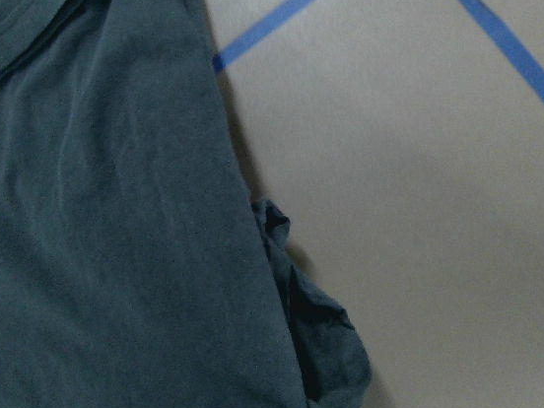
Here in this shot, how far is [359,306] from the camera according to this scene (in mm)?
235

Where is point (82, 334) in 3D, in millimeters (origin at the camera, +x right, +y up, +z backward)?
(-107, -74, -257)

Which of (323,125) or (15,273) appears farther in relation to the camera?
(15,273)

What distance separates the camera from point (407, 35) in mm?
234

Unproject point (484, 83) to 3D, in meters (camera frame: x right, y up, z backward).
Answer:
(0.105, 0.060, -0.225)

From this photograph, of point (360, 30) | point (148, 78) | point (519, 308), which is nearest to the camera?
point (519, 308)

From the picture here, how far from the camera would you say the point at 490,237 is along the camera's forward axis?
22.2 centimetres

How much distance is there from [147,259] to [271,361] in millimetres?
87

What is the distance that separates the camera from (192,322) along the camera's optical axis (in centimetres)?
23.6

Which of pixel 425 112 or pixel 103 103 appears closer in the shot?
pixel 425 112

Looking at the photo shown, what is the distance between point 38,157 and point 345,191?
0.19 metres

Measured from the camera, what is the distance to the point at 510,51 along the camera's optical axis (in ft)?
0.73

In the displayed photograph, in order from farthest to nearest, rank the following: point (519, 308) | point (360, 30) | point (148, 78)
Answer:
1. point (148, 78)
2. point (360, 30)
3. point (519, 308)

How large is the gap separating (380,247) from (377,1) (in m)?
0.13

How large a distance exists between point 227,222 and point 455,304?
4.80 inches

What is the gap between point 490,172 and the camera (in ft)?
0.73

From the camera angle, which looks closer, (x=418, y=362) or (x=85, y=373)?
(x=418, y=362)

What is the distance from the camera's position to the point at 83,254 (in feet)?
0.85

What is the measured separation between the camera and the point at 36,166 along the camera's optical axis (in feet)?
0.91

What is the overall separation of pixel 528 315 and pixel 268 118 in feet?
0.53

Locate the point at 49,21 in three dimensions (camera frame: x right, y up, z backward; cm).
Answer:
(-14.0, 11.5, -28.5)

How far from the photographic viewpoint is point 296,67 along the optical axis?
0.25 meters

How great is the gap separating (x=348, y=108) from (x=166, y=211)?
0.11m
